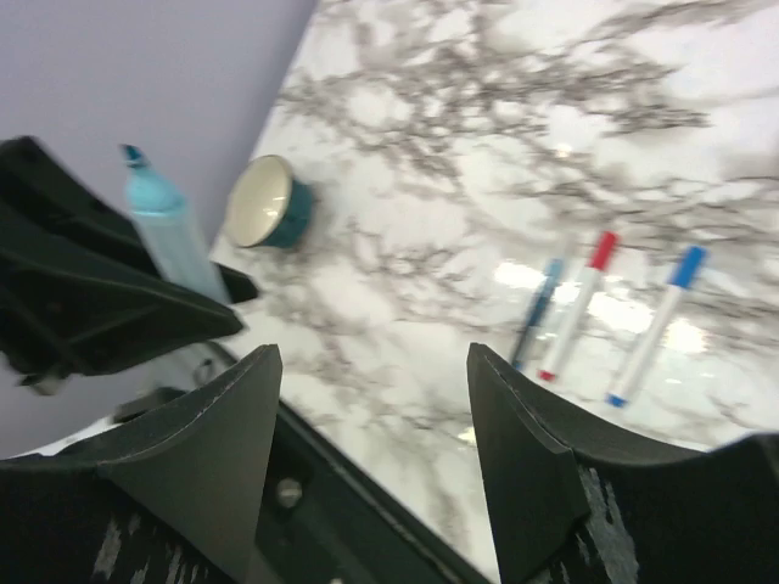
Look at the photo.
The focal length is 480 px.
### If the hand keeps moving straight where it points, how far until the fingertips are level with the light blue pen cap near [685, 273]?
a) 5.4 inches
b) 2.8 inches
a) 5.4 inches

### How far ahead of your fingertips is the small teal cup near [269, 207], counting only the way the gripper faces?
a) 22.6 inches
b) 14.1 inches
b) 14.1 inches

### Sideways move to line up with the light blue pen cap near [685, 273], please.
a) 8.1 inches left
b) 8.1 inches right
b) 8.1 inches right

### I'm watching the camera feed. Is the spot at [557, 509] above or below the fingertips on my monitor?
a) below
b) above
a) below

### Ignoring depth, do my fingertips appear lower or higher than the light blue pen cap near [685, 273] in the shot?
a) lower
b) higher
a) lower

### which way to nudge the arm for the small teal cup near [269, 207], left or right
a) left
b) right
a) left

